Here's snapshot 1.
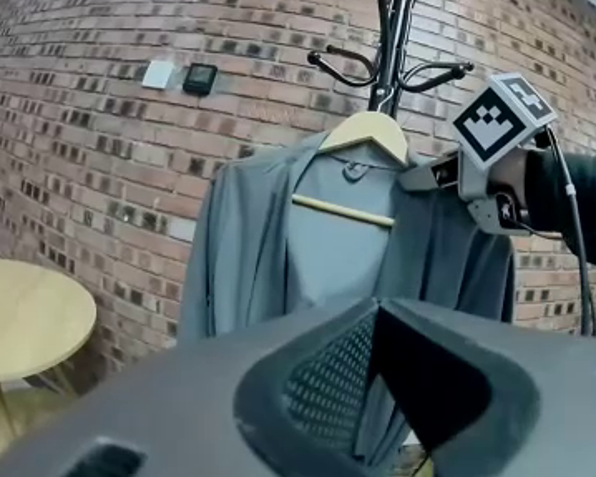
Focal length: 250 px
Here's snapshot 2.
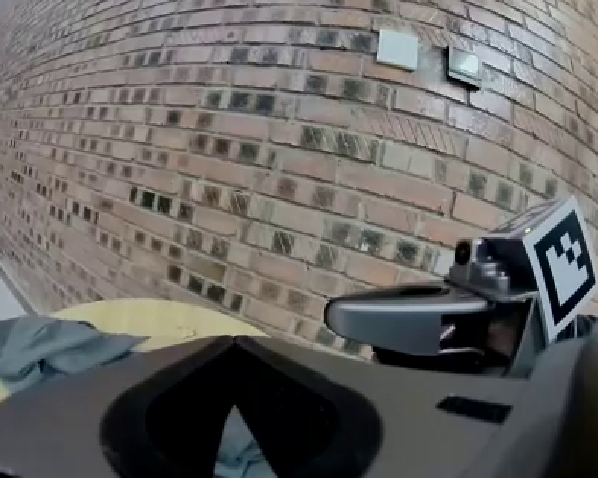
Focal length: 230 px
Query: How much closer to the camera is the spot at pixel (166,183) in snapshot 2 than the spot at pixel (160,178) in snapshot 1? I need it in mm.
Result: 230 millimeters
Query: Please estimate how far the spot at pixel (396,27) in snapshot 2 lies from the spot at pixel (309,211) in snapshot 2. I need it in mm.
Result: 516 millimeters
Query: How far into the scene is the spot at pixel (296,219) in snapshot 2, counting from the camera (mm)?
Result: 529 millimeters
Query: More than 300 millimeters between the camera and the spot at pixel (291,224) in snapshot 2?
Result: Yes
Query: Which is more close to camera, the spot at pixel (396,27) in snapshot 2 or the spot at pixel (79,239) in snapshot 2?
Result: The spot at pixel (396,27) in snapshot 2
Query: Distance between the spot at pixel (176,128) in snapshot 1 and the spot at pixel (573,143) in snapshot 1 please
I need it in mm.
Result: 1536 millimeters
